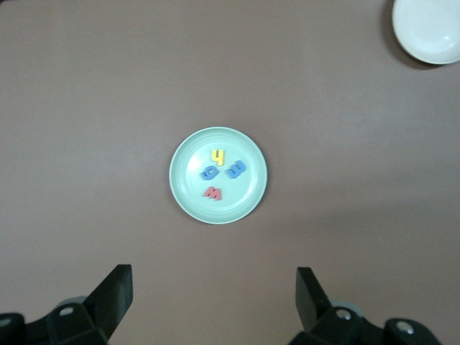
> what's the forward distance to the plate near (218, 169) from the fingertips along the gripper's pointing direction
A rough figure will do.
43 centimetres.
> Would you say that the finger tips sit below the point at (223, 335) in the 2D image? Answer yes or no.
No.
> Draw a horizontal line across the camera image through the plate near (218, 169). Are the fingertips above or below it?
Below.
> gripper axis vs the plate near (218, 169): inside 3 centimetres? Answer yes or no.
No.
